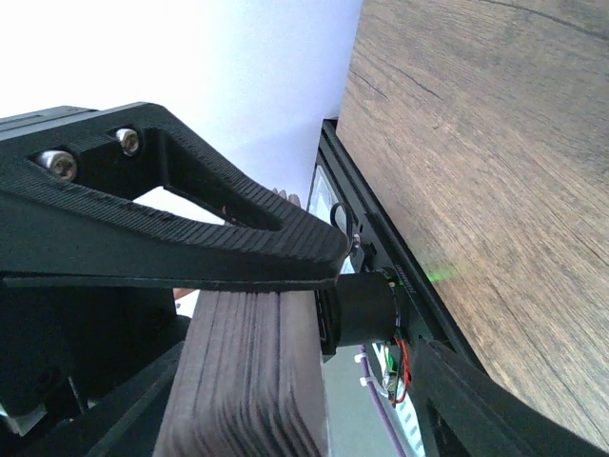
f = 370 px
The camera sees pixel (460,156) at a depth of 25.3 cm.
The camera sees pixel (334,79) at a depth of 50.4 cm.
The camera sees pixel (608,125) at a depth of 15.9 cm.
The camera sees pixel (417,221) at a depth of 30.8 cm.
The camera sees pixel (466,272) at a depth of 25.0 cm.
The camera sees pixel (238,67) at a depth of 46.7 cm.
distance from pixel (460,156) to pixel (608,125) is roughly 9.7 cm
